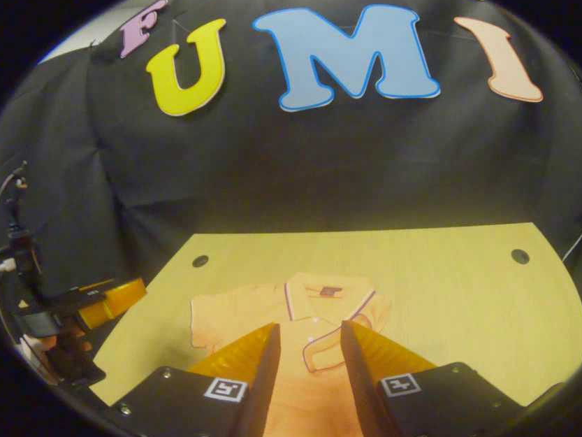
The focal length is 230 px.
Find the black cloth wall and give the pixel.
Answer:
[311,173]

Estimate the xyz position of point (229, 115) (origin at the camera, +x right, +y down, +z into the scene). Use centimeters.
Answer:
(-15.9, -29.7, 50.0)

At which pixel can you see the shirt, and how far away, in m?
[249, 305], 0.409 m

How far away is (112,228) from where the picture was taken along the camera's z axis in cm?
82.1

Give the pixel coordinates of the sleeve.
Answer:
(339, 345)

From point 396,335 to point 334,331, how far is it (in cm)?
10.6

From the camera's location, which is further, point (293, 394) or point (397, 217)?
point (397, 217)

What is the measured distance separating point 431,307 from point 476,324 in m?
0.099

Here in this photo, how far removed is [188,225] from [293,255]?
0.429m

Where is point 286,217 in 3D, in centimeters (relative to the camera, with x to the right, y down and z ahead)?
(-1.2, -0.4, 62.3)

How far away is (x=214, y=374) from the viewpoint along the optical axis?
0.252 feet

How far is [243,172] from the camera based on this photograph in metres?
0.580

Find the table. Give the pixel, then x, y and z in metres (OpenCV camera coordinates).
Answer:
[459,305], at (0.300, 0.174, 0.290)

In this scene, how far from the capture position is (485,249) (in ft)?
1.254

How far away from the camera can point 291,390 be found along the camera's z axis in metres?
0.230

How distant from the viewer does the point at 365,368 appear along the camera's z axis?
8.0 centimetres

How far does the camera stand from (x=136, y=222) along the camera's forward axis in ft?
2.694

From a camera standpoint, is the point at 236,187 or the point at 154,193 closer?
the point at 236,187

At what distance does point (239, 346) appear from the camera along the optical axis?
0.360 feet

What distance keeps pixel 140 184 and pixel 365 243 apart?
2.628ft

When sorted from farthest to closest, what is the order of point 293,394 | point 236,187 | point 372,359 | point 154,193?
point 154,193 > point 236,187 > point 293,394 > point 372,359
